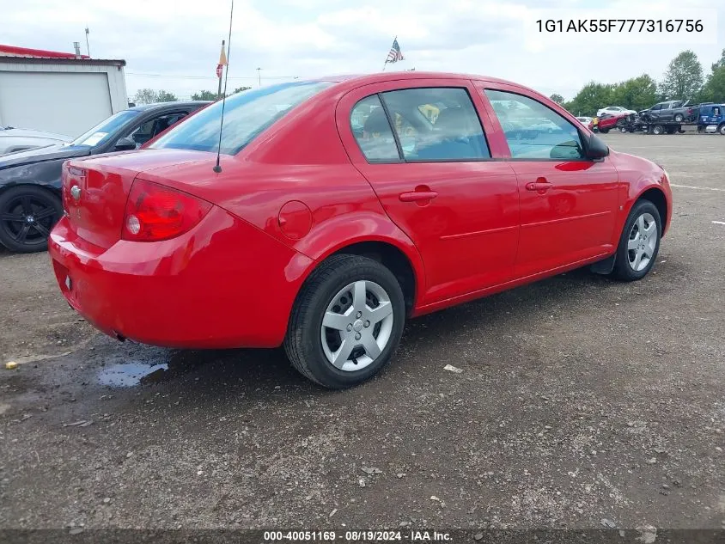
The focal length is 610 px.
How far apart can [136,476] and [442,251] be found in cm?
189

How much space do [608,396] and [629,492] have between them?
0.79 meters

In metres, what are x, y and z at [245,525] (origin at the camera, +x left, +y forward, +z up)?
(0.41, 2.13, -0.89)

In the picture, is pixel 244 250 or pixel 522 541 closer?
pixel 522 541

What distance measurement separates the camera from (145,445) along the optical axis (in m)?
2.63

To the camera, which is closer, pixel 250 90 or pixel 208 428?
pixel 208 428

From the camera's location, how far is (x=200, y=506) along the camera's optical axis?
2.23 metres

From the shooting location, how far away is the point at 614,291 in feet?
15.6

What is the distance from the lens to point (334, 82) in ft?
10.7

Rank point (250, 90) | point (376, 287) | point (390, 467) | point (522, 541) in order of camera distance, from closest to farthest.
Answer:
point (522, 541) < point (390, 467) < point (376, 287) < point (250, 90)

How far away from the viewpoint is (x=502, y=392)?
10.1 feet

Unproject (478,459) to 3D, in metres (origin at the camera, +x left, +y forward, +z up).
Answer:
(-0.48, 2.51, -0.78)

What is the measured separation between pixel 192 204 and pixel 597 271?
3.53 metres

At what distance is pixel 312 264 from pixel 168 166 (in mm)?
773

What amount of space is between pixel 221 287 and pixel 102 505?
37.1 inches

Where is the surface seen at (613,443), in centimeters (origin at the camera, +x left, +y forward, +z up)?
(-108, 261, -74)

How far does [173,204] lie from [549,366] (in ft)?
7.15

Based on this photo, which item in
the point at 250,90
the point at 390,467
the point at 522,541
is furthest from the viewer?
the point at 250,90

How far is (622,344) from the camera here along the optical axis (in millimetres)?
3698

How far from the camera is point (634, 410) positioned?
9.49 feet

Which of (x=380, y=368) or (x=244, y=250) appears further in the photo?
(x=380, y=368)

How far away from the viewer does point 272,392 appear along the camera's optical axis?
311cm

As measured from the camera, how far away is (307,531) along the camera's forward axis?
2113mm
